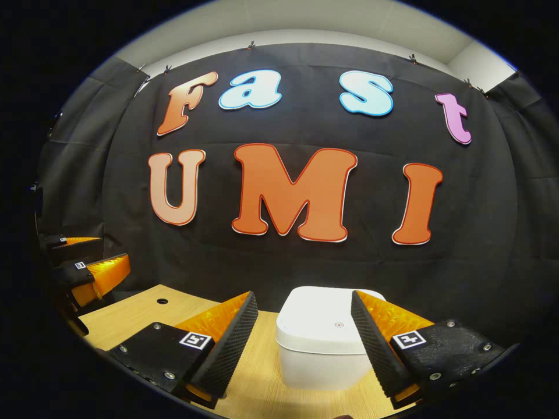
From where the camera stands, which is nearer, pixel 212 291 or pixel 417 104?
pixel 417 104

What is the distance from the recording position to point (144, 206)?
61.3 cm

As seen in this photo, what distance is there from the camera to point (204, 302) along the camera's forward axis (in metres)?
0.62

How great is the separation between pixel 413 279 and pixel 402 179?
36.8cm

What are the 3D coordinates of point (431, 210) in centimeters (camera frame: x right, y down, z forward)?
(44.3, -0.9, 43.4)

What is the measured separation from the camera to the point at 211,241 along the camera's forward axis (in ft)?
1.84

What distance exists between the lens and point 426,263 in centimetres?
45.5

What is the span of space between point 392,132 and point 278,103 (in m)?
0.33

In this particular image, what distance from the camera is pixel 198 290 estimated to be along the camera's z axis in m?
0.61

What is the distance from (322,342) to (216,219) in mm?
457

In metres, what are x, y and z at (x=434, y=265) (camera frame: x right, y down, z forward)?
(0.503, 0.196, 0.449)

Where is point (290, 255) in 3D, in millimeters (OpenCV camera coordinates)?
(31, 144, 521)

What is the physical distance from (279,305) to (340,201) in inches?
16.66

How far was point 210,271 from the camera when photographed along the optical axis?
586 millimetres

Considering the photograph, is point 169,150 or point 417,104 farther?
point 169,150

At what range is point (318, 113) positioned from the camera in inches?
17.80

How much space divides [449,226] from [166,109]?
1.08 metres

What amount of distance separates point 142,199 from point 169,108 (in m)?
0.40

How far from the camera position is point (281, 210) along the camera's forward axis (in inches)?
19.66

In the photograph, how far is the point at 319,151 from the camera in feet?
1.50
